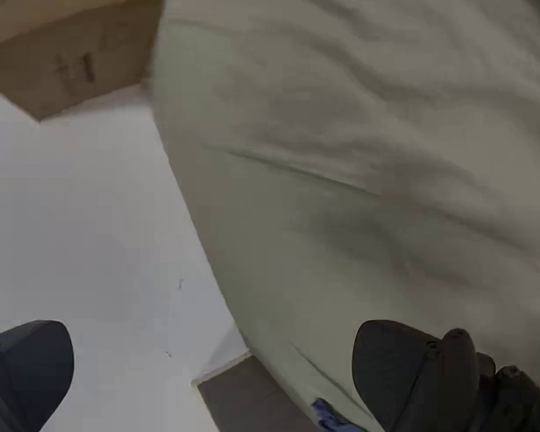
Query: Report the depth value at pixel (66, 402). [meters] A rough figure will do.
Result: I'd estimate 0.79 m.
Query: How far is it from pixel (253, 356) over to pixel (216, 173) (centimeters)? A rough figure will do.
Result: It comes to 117 cm.
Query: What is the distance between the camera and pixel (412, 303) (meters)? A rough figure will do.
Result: The camera is 0.23 m from pixel (412, 303).
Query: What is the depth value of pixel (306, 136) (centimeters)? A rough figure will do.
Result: 26 cm, roughly.
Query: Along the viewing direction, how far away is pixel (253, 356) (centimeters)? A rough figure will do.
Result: Close to 128 cm.
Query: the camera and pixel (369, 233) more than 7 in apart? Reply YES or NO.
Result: YES
